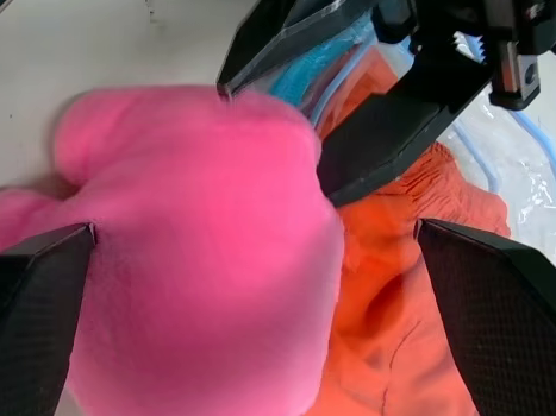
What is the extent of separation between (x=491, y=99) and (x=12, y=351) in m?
0.142

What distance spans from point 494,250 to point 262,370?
4.7 cm

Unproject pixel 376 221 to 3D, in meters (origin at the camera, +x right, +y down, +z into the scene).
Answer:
(0.041, 0.006, 0.203)

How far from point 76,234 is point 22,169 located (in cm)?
5.8

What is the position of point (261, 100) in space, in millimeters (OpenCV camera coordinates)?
(-4, -26, 112)

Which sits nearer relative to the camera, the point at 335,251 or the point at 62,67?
the point at 335,251

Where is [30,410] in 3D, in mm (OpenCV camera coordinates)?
(-36, 30, 67)

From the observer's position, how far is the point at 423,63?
0.152m

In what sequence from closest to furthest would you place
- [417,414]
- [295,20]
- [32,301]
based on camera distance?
1. [32,301]
2. [295,20]
3. [417,414]

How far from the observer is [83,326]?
0.094 meters

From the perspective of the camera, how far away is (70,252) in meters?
0.082

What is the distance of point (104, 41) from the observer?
6.37 inches

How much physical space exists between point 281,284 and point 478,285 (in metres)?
0.036

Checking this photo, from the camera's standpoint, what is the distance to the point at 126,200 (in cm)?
9.6

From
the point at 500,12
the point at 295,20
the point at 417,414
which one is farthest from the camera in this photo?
the point at 417,414

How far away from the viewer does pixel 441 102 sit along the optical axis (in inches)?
5.47

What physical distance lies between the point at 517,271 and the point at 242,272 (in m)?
0.048

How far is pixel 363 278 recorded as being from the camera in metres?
0.194

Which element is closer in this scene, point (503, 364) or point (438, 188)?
point (503, 364)

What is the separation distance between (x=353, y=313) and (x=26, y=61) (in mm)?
146

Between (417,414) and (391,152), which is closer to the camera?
(391,152)

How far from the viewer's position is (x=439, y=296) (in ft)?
0.327

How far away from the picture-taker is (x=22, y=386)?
0.210ft
